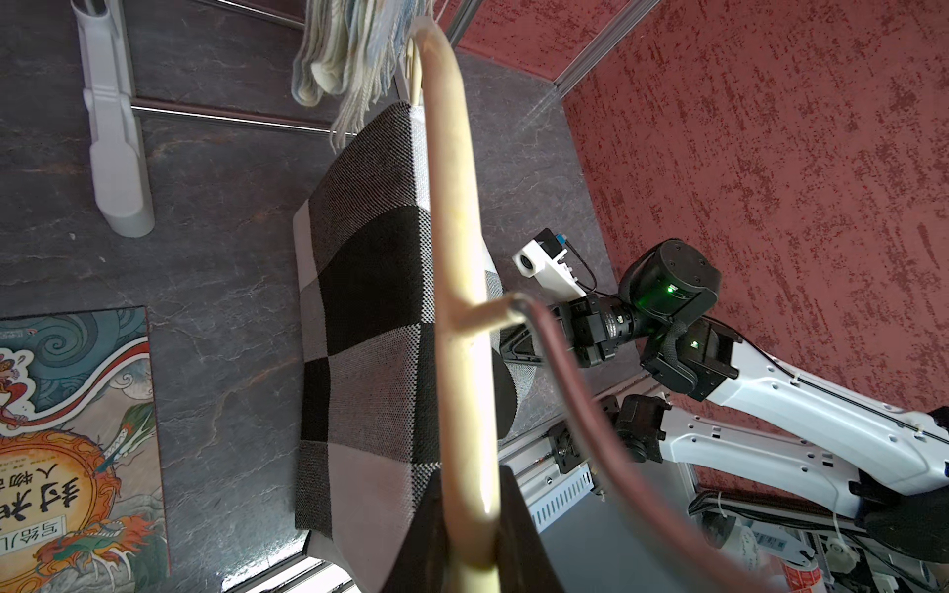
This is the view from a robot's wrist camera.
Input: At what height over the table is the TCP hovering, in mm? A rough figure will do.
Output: 350 mm
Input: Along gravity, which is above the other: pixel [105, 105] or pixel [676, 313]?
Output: Pixel [676, 313]
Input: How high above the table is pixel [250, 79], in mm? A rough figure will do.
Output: 0 mm
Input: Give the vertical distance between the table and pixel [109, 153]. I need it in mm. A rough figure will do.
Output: 46 mm
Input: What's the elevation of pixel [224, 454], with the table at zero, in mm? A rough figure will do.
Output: 0 mm
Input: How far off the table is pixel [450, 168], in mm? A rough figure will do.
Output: 384 mm
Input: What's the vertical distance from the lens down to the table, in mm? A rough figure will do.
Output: 439 mm
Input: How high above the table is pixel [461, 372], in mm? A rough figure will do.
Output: 379 mm
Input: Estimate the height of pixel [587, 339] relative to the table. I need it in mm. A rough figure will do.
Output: 221 mm
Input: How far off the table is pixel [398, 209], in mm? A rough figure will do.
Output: 264 mm
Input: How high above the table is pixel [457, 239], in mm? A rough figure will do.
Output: 383 mm
